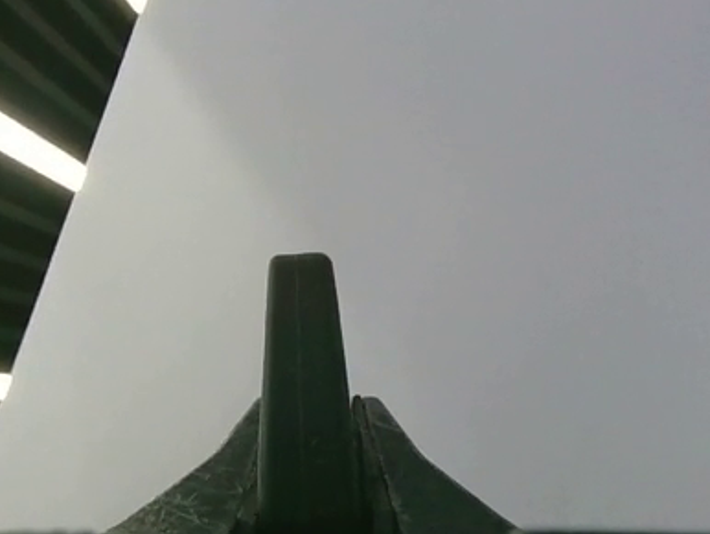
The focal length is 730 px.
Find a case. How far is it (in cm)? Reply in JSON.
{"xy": [306, 321], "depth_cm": 11.7}
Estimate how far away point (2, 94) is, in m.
2.24
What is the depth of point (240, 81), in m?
0.84
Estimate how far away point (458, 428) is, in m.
0.78
